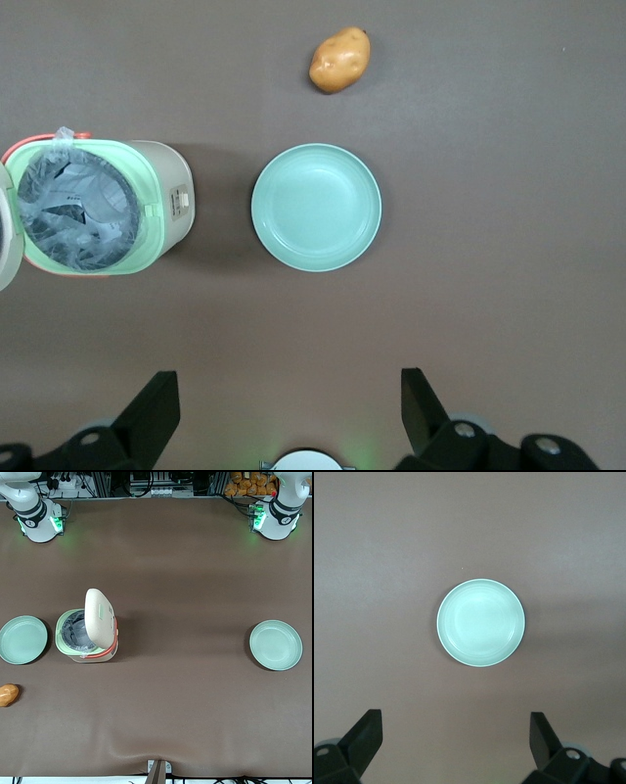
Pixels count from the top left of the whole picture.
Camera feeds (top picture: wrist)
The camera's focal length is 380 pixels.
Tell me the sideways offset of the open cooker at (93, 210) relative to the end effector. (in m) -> Around 0.246 meters to the left.
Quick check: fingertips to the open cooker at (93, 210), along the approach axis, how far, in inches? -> The open cooker at (93, 210) is 10.9 inches ahead.
